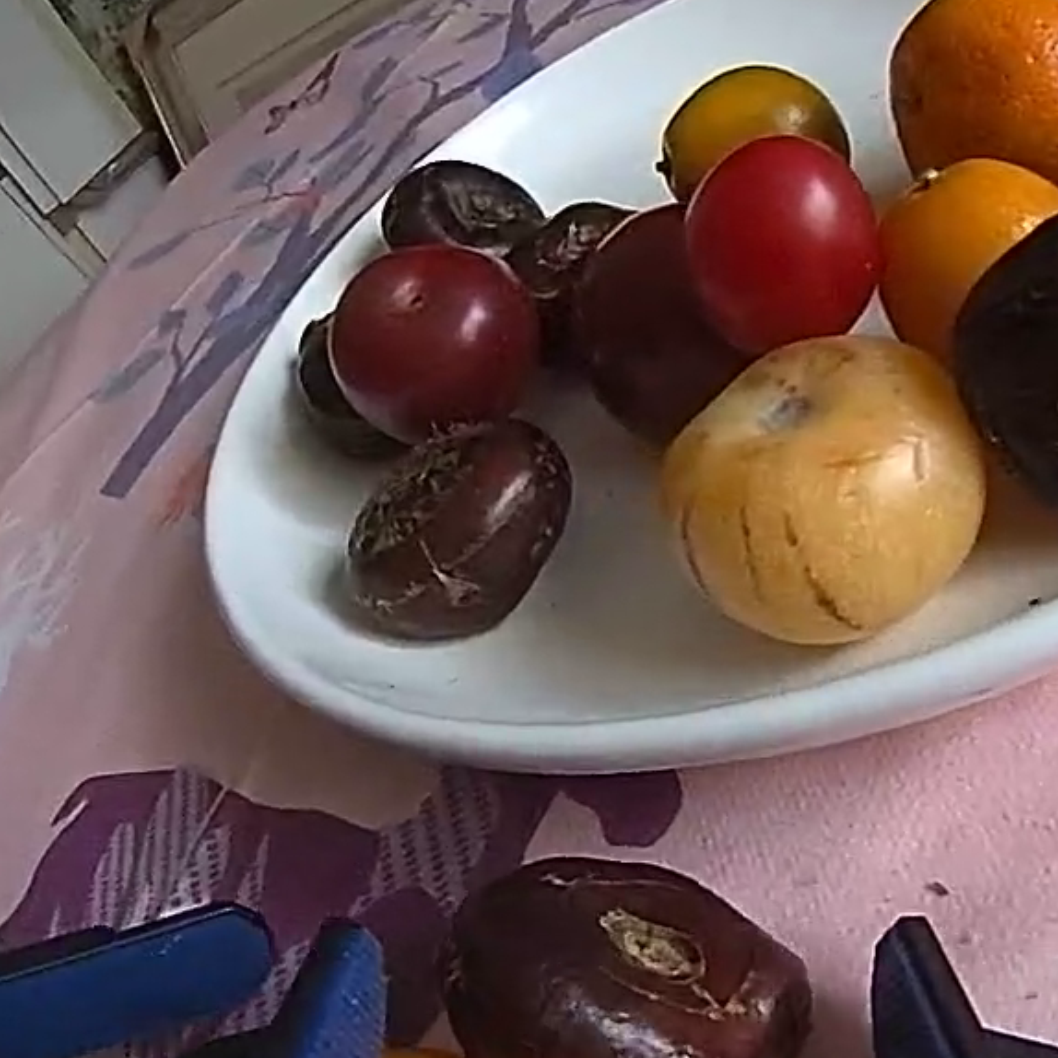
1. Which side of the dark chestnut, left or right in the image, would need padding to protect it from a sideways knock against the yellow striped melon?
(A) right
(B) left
A
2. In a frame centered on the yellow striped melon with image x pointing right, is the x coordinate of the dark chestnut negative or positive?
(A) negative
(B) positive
A
